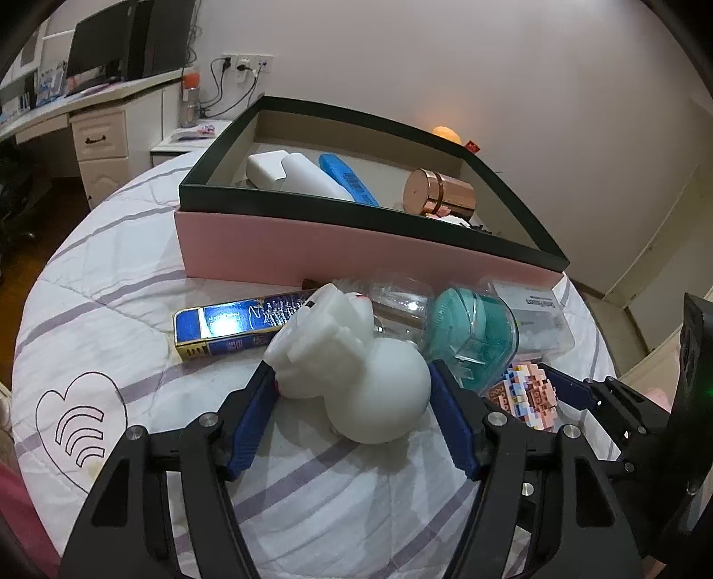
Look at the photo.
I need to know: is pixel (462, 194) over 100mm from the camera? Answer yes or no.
yes
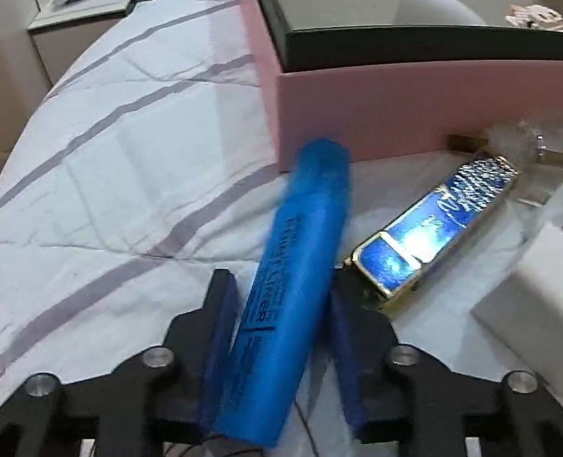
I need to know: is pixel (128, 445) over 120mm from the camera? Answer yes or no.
no
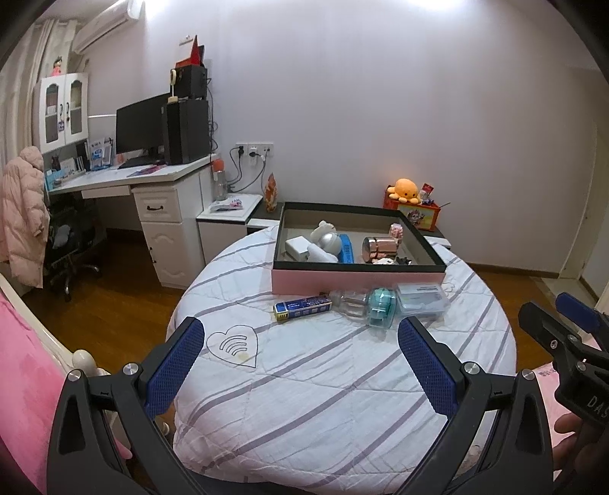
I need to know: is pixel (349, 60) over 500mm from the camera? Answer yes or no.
yes
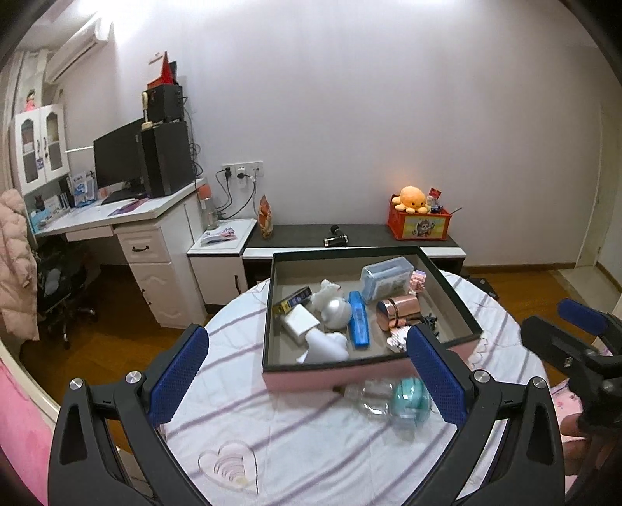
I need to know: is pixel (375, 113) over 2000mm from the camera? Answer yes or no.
no
